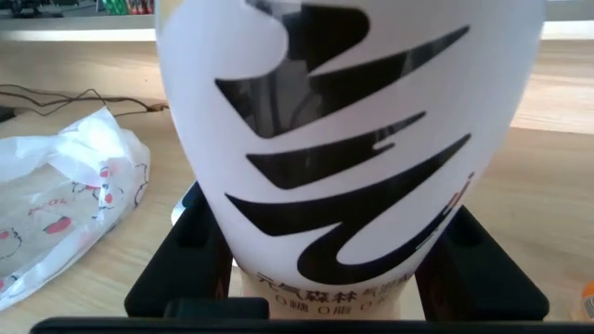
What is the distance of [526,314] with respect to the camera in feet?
0.207

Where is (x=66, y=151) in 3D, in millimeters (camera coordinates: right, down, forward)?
(-363, -27, 479)

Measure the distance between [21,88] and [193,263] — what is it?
3.580 feet

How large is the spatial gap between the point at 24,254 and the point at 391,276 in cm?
42.8

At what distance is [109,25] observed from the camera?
587 millimetres

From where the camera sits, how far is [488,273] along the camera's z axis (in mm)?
71

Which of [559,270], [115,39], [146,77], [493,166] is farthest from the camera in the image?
[146,77]

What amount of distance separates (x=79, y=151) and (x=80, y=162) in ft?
0.061

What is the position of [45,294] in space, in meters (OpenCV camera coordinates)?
(-0.244, 0.124, 0.296)

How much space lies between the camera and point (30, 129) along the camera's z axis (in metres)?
0.618

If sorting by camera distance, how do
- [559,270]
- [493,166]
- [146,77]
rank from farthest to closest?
1. [146,77]
2. [493,166]
3. [559,270]

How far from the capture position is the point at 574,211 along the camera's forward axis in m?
0.323

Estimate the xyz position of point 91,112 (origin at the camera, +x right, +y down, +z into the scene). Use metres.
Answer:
(-0.447, -0.123, 0.663)

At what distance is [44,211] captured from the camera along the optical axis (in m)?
0.402

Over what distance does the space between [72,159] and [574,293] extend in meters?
0.634

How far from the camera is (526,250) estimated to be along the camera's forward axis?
291 millimetres

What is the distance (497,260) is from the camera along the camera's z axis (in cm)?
7.4

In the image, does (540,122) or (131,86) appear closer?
(540,122)

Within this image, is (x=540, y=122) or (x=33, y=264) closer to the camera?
(x=33, y=264)

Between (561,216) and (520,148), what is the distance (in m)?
0.130

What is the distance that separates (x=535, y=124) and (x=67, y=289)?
0.640m

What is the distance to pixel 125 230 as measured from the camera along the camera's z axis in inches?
14.17

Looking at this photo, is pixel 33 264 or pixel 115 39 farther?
pixel 115 39
